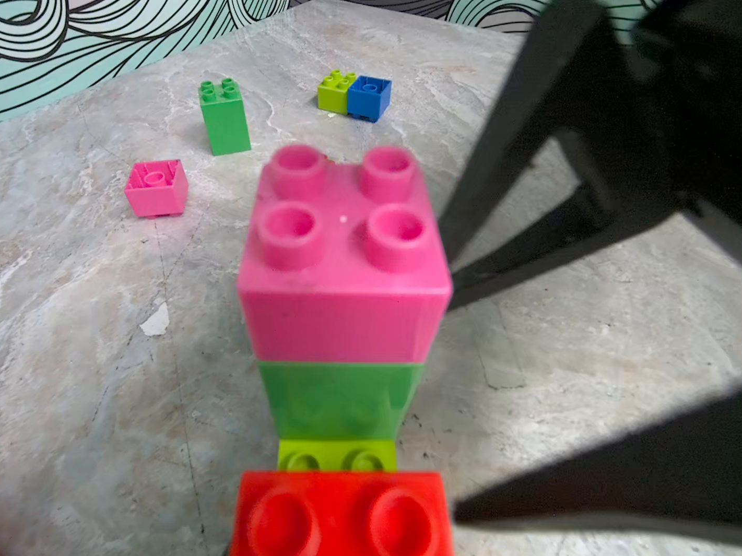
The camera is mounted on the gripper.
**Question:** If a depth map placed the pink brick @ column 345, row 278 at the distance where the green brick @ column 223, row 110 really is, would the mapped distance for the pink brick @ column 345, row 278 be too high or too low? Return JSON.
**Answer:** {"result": "too high"}

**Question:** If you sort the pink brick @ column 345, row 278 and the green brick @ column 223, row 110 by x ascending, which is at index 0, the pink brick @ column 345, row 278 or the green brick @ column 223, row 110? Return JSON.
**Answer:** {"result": "the green brick"}

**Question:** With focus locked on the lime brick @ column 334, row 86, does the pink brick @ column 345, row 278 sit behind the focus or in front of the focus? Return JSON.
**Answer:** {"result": "in front of the focus"}

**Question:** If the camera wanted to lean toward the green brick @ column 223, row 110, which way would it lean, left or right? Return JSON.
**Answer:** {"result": "left"}

